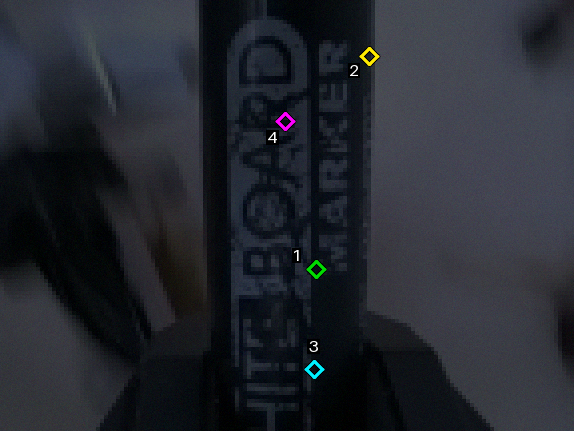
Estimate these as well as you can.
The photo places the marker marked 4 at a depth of 0.068 metres.
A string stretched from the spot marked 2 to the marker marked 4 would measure 0.012 metres.
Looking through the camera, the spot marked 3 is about 0.072 metres away.
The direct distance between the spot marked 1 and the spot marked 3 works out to 0.011 metres.
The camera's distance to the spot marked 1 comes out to 0.070 metres.
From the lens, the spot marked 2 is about 0.073 metres away.
